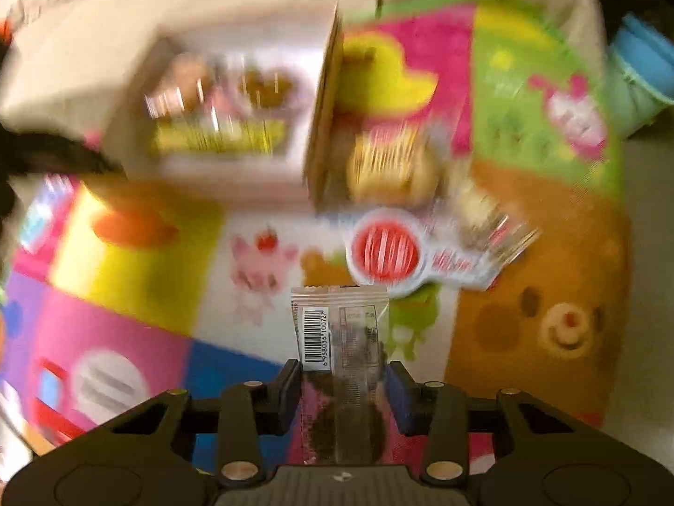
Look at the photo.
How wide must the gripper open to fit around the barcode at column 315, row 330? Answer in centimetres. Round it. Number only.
1

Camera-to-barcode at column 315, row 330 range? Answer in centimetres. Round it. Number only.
13

